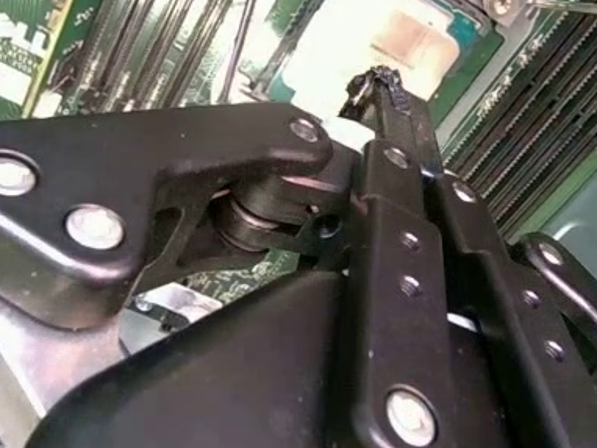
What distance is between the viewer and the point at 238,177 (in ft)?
0.342

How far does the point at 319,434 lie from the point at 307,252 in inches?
2.12

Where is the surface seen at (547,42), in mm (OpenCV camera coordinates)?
(77, -56, 181)

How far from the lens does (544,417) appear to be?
2.98 inches

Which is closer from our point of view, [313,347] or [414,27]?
[313,347]

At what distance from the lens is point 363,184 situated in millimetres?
110

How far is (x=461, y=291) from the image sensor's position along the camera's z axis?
10.6 centimetres

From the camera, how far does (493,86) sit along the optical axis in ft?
0.627

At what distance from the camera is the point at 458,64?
0.185m

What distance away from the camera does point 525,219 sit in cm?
22.0

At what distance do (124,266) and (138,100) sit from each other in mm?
138

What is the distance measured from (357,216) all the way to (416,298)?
23 millimetres

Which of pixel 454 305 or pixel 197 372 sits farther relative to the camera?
pixel 454 305

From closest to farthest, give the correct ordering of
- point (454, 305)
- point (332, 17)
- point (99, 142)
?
point (99, 142)
point (454, 305)
point (332, 17)

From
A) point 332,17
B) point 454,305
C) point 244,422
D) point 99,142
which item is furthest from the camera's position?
point 332,17

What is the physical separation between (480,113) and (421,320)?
13.4 centimetres

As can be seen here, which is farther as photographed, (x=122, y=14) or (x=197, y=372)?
(x=122, y=14)

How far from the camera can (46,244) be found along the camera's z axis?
0.069m

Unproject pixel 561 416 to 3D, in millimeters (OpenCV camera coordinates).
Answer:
(32, 23, 75)

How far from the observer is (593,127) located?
19.7 cm

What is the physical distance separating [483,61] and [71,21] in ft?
0.393

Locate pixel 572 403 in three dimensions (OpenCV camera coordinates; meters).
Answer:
(0.035, 0.023, 0.079)

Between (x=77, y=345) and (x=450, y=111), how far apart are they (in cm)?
15.2
